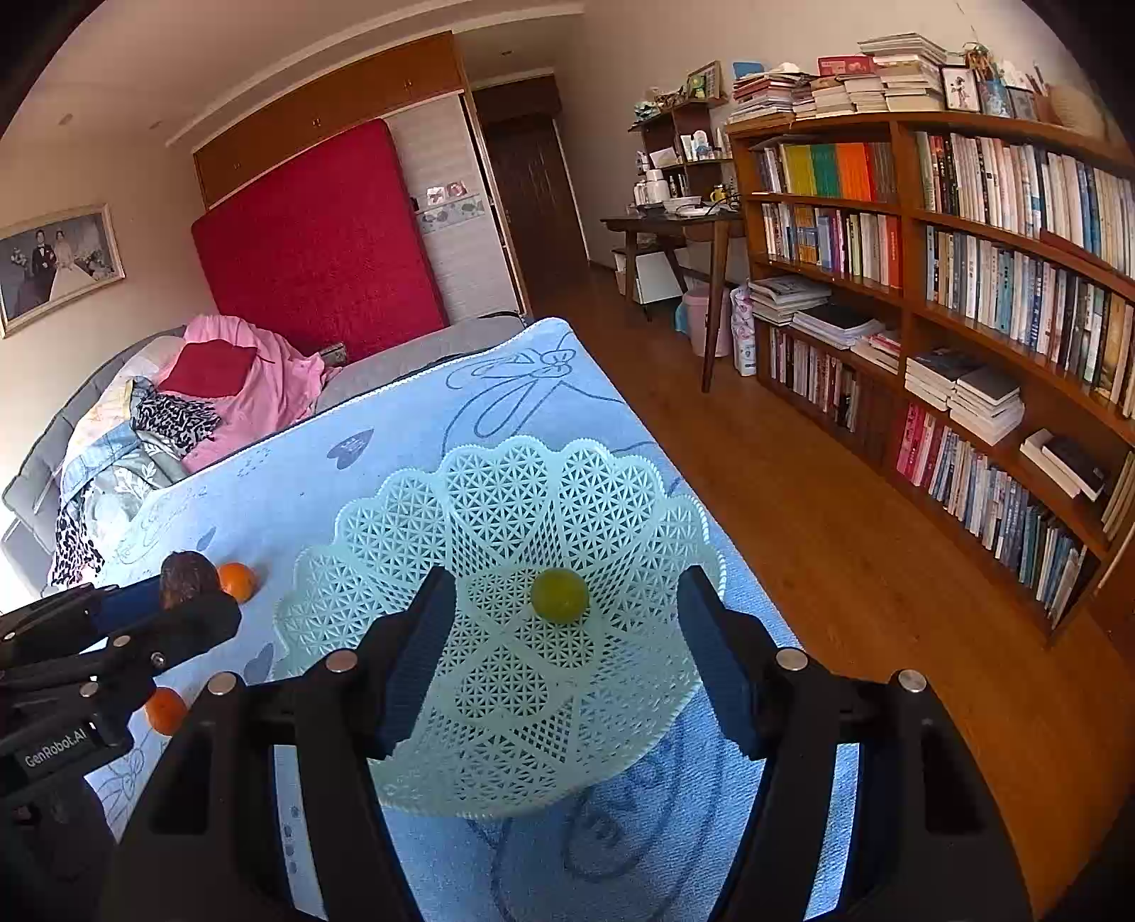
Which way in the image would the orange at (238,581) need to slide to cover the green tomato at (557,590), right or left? right
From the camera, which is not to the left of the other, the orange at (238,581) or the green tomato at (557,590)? the green tomato
